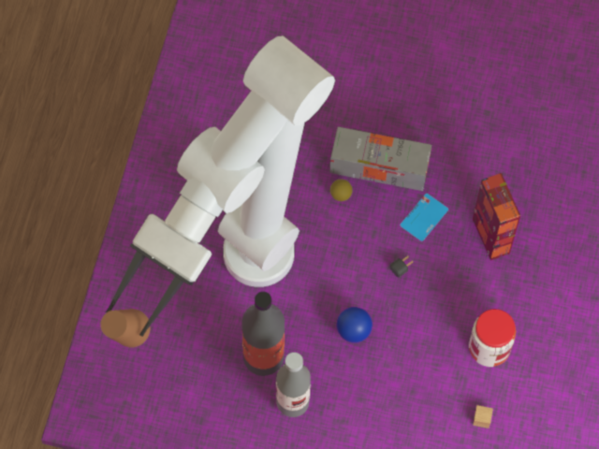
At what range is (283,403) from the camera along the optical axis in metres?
3.802

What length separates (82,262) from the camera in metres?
4.809

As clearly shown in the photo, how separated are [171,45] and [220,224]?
0.475 m

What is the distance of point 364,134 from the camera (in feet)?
13.124

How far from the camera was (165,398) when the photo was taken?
152.28 inches

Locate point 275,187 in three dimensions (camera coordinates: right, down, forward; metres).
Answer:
(-0.041, -0.064, 3.657)

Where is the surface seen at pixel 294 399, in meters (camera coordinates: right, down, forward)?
(-0.009, 0.314, 3.762)

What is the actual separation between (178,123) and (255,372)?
536 mm

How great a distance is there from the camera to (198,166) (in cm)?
354.3

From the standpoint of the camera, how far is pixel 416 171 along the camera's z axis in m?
3.972

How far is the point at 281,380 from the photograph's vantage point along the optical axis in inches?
146.55

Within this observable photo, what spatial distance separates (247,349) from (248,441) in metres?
0.178

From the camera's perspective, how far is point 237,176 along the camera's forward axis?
3525mm

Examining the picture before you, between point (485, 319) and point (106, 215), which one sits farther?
point (106, 215)

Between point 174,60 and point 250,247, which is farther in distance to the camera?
point 174,60

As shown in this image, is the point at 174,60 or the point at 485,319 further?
the point at 174,60

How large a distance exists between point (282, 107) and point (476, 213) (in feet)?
2.275

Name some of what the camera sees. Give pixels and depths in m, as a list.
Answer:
- bottle (293, 386): 3.715 m
